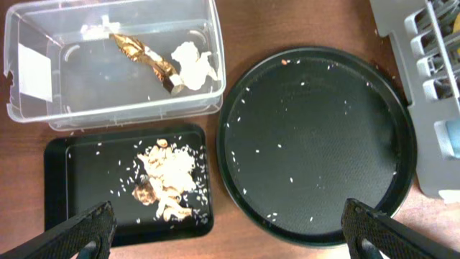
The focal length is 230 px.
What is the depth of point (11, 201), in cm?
40.8
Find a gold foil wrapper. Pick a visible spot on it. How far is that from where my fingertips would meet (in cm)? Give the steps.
Where the fingertips would meet: at (228, 212), depth ≈ 9.5 cm
Gold foil wrapper: at (136, 50), depth ≈ 42.2 cm
Forward = object depth − fingertip depth = 42.2 − 9.5 = 32.7 cm
Right of the fingertips ≈ -16.9 cm
Down from the fingertips ≈ -17.8 cm
Total distance = √(forward² + right² + down²) = √(32.7² + (-16.9)² + (-17.8)²) = 40.9 cm
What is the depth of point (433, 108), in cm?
38.6
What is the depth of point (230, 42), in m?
0.467
